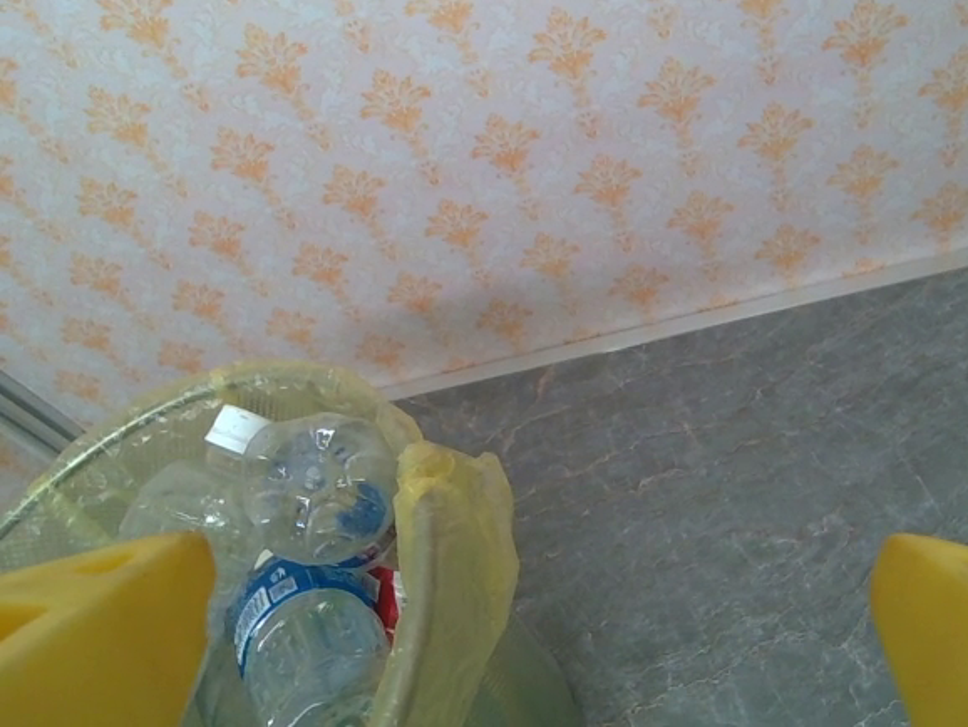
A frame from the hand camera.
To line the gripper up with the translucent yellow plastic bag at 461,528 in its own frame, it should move 3 centimetres to the left and 11 centimetres down.
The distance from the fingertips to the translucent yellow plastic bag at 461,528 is 16 centimetres.
